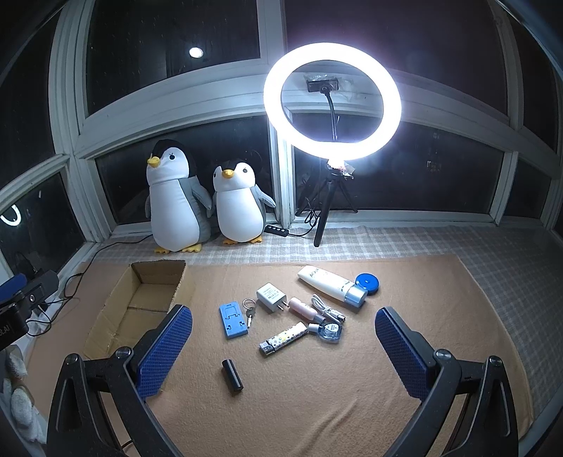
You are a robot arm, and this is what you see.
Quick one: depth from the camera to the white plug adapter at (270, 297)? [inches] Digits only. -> 15.3
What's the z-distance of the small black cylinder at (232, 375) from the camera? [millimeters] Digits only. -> 273
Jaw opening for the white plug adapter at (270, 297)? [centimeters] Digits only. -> 5.6
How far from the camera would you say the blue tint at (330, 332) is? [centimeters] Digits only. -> 32.7
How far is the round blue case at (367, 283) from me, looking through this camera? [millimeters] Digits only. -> 411
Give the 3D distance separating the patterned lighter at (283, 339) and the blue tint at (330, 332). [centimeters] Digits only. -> 7.8
